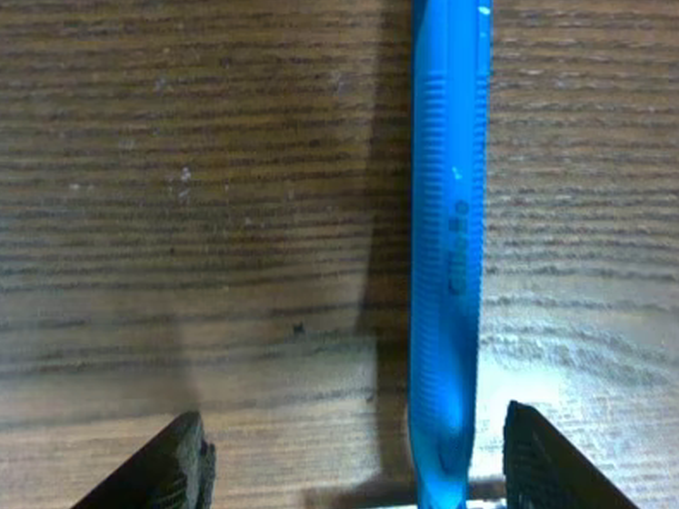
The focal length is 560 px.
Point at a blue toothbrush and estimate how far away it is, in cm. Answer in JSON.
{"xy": [451, 66], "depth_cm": 8.3}
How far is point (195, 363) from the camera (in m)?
0.104
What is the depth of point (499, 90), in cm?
9.6
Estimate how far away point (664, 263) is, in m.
0.108
